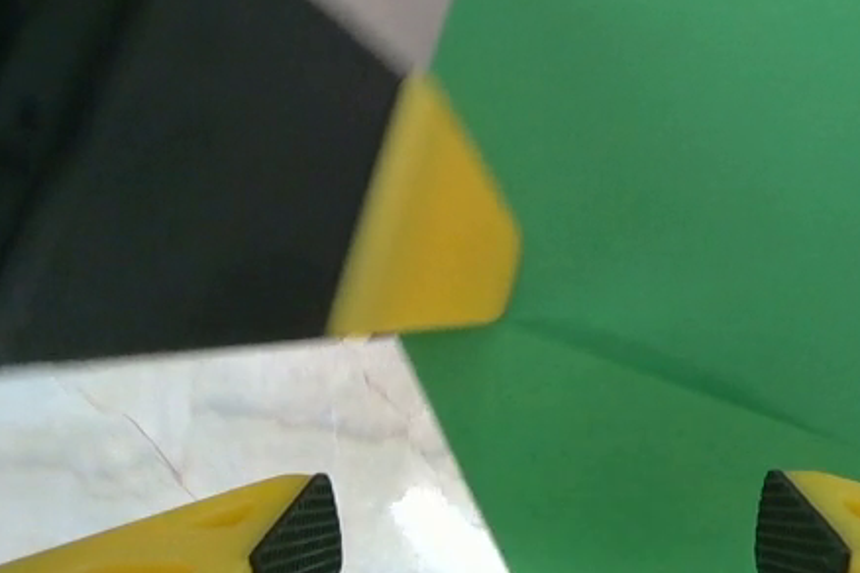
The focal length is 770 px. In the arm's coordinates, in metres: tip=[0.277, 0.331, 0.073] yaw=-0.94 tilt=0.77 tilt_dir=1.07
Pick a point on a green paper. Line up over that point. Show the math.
Green paper: at (725, 42)
Where the gripper would land: (666, 471)
Gap right in the image ≈ 0.017 m
Gap up in the image ≈ 0.086 m
Image right, in the arm's axes = (cos(yaw), sin(yaw)) = (cos(-0.94), sin(-0.94)) = (0.590, -0.808)
Image up, in the arm's axes = (-sin(yaw), cos(yaw)) = (0.808, 0.590)
Move = gap right × image right + gap up × image up = 0.017 × (0.590, -0.808) + 0.086 × (0.808, 0.590) = (0.080, 0.037) m
Goal = tip + move = (0.277, 0.331) + (0.080, 0.037) = (0.357, 0.368) m
Distance to move = √(0.080² + 0.037²) = 0.088 m
Already lined up (within 0.02 m)? 0.088 ≥ 0.02, so no
